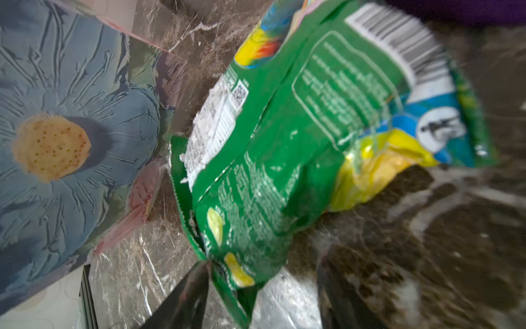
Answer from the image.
how to center the jaws on the green pouch seen at [284, 143]? left or right, up or down, how much
Tell me briefly.
I'd say 0.007 m right and 0.066 m up.
